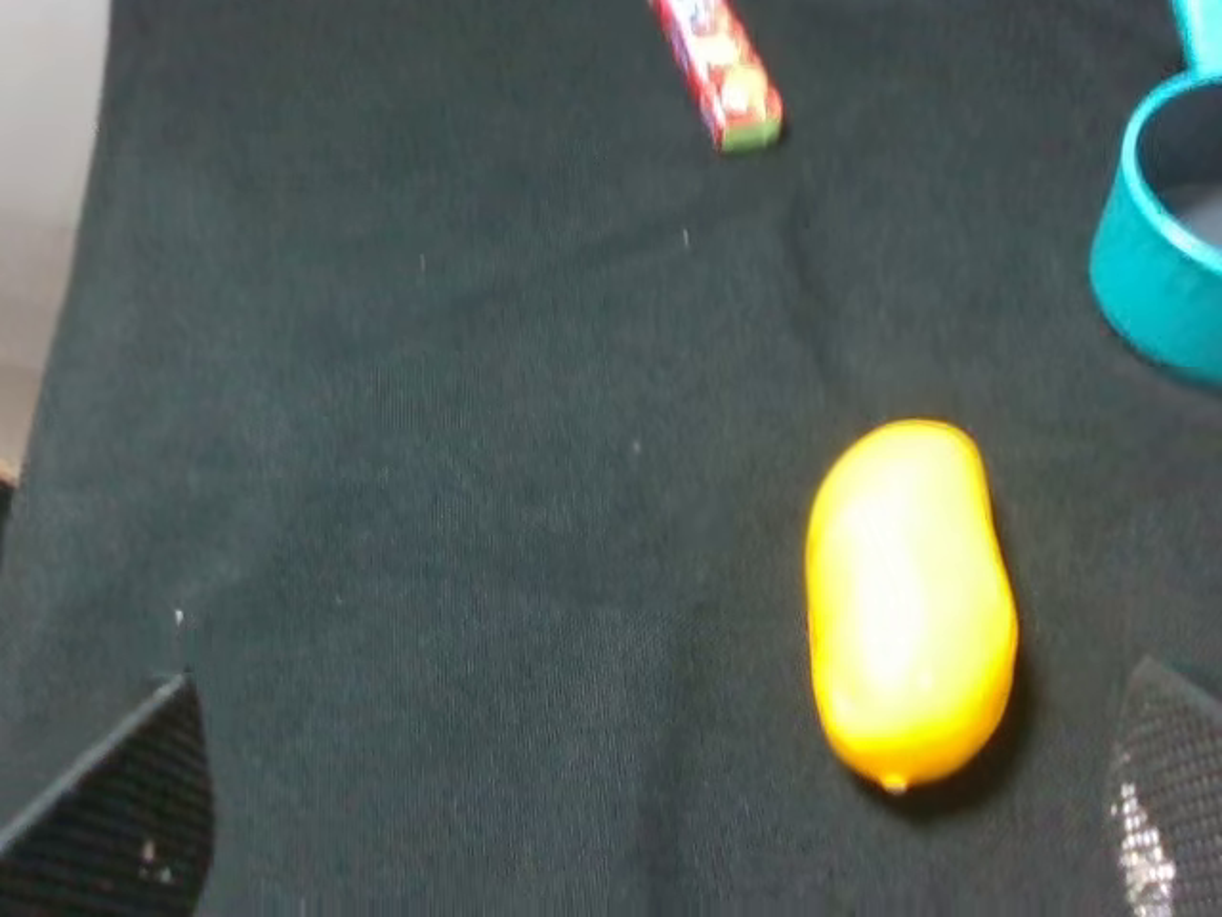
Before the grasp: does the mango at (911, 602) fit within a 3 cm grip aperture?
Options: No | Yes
No
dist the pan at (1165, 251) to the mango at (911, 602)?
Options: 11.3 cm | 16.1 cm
16.1 cm
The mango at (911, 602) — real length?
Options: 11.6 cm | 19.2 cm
11.6 cm
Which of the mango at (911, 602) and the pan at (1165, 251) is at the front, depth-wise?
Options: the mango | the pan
the mango
